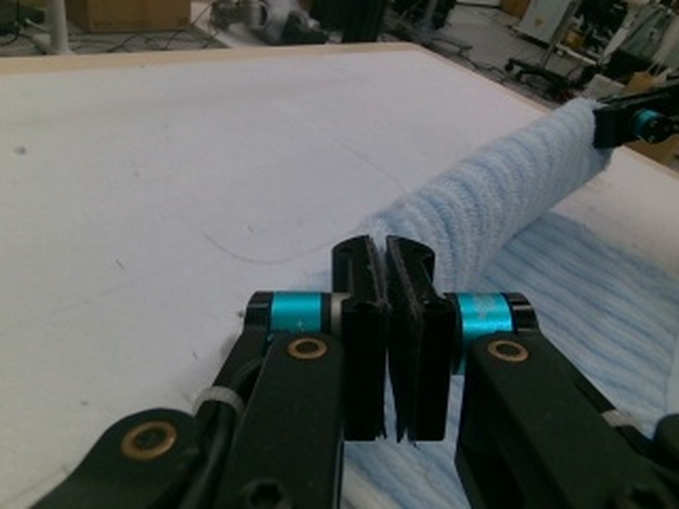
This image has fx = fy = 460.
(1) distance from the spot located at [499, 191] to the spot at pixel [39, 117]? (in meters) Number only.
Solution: 0.260
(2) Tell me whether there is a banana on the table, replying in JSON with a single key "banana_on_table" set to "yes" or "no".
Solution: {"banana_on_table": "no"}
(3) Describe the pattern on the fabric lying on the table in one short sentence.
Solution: It has light blue and white stripes.
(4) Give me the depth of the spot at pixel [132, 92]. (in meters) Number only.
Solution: 0.319
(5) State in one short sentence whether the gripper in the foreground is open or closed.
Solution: The gripper in the foreground is closed or very nearly so.
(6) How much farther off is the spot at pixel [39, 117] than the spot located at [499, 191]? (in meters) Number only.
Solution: 0.057
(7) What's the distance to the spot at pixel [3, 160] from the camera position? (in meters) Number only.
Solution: 0.229
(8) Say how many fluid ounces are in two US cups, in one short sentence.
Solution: Two US cups hold 16 US fluid ounces.
